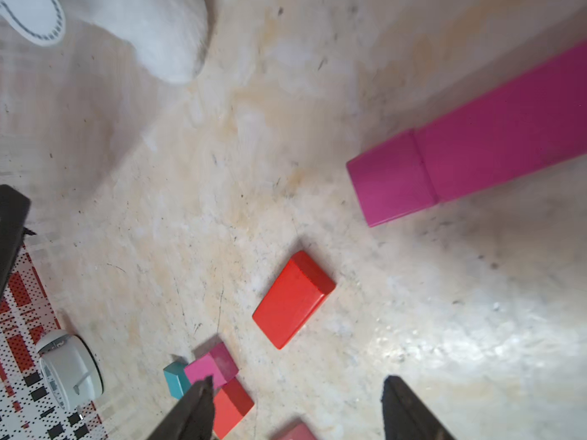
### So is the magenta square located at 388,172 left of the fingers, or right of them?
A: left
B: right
B: right

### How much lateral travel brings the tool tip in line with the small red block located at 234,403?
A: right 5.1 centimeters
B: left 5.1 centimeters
B: left 5.1 centimeters

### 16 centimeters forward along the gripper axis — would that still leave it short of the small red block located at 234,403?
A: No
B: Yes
A: No

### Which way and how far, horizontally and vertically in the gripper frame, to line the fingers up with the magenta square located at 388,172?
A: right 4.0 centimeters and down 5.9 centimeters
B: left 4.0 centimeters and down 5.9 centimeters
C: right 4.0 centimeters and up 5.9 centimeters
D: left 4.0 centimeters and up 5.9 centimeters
C: right 4.0 centimeters and up 5.9 centimeters

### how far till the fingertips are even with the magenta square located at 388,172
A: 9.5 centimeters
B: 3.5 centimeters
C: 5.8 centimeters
C: 5.8 centimeters

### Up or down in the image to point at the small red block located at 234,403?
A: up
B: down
B: down

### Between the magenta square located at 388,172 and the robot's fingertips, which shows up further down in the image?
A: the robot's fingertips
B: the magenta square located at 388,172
A: the robot's fingertips

